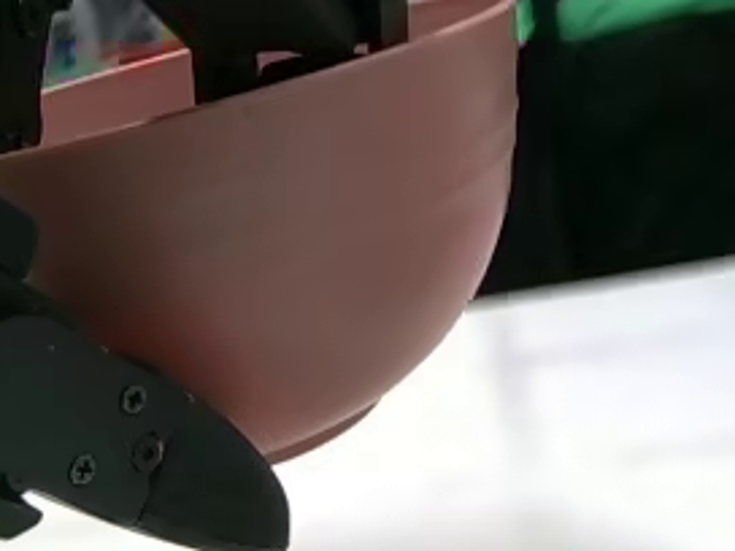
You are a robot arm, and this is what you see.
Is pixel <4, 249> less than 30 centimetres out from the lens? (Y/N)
Y
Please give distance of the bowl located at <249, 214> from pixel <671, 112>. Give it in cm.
Estimated: 78.8 centimetres.
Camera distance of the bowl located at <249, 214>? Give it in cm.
The bowl located at <249, 214> sits about 12.8 centimetres away.
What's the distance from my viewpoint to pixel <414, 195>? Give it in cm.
The camera is 14.2 centimetres from pixel <414, 195>.
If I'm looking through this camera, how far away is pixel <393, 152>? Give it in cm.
Pixel <393, 152> sits about 13.7 centimetres away.
